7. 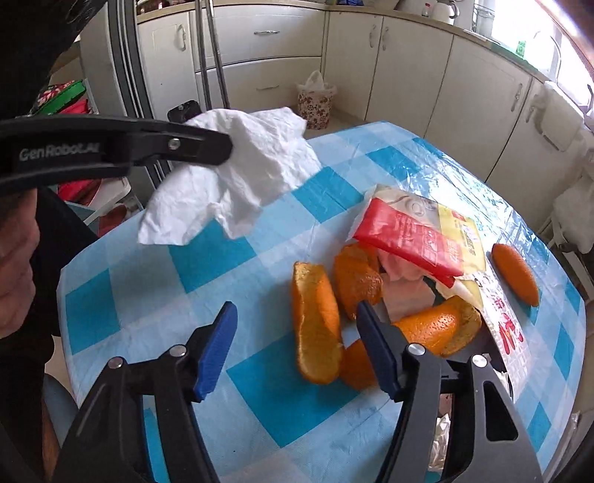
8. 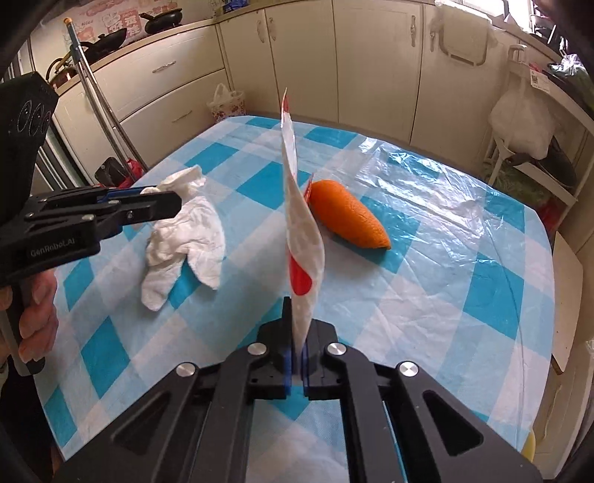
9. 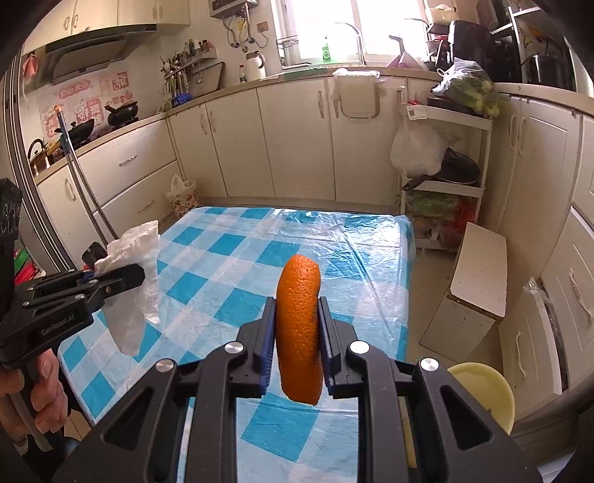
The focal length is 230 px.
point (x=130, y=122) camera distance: 109.6 cm.
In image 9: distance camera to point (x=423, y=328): 64.5 cm.
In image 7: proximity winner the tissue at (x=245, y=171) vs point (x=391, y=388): Point (x=391, y=388).
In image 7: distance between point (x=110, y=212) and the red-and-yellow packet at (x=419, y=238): 65.6 cm.
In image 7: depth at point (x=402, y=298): 13.7 cm.
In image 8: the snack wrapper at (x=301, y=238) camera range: 8.5 cm.
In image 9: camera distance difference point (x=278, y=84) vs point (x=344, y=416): 75.7 cm.
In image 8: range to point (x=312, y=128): 27.4 cm.
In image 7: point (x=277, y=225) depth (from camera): 17.6 cm.
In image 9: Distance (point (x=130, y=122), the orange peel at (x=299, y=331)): 179.2 cm.
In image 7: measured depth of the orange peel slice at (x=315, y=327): 11.4 cm.
